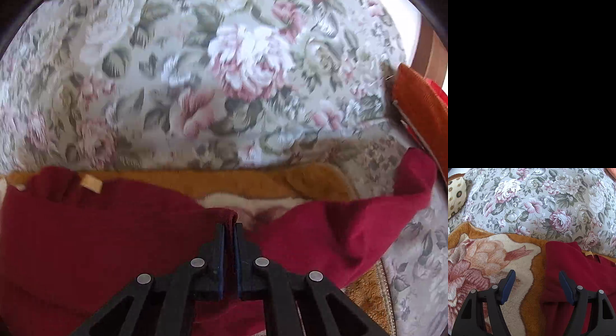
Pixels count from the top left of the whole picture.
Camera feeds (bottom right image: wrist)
So how much further back is point (506, 228) than the floral bed cover at (550, 206), then (millimeters)? A rough figure will do. Number only.
60

So how much further back is point (530, 240) than point (530, 278), then (millimeters)? A rough figure will do. Number only.
106

So how much further back is point (537, 227) than point (574, 289), then (millimeters)? A rough figure will do. Number only.
209

So how much further back is point (558, 299) than point (478, 292), then (millimeters)? A rough figure will do. Number only.
49

In three-dimensional space, how far apart are the floral bed cover at (550, 206) and point (506, 228) (millimeters)? A rough figure will do. Number only.
189

